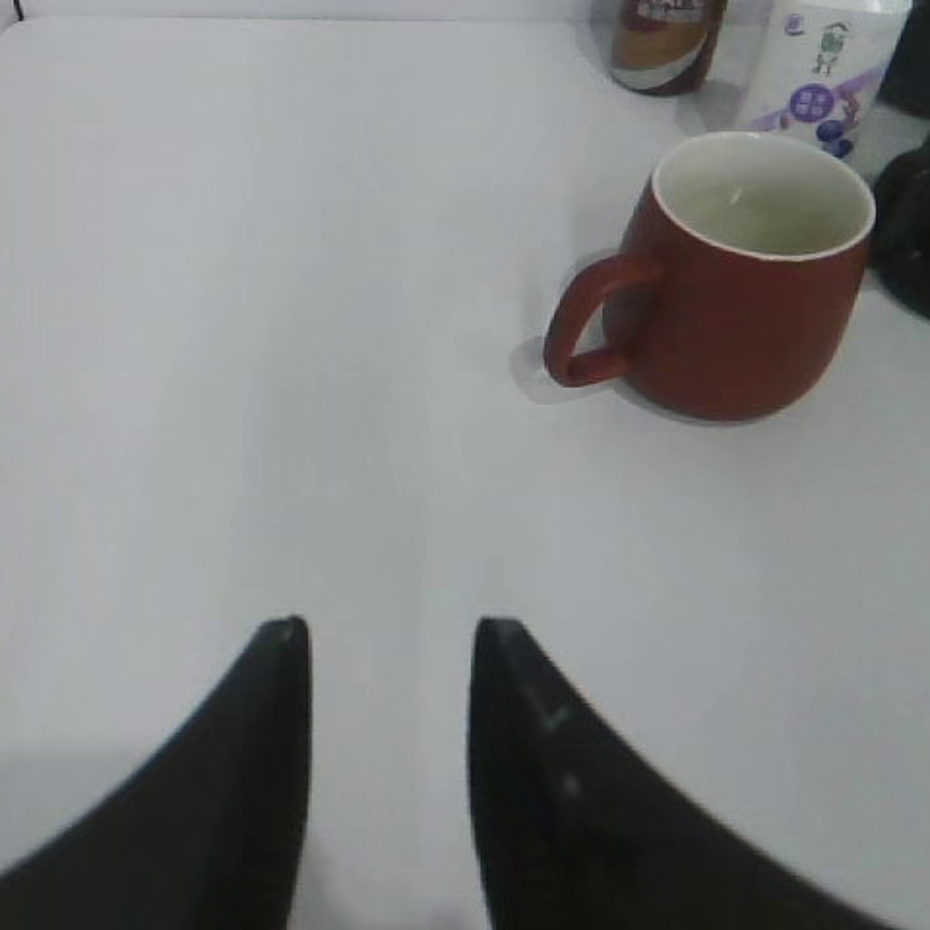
[request] How far laterally do the gripper fingers have to travel to be aligned with the cup (centimetres)? Just the number. Use signs: + is right.
[reply] 12.1
[request] Please report the up or down distance, in the wrist camera image, between the gripper's pointing line and the cup. Use centimetres. Just the number. Use signs: + is down.
[reply] -1.0
[request] From the fingertips, how far forward (along the gripper axis) is the cup (centimetres)? Just the number.
[reply] 22.6
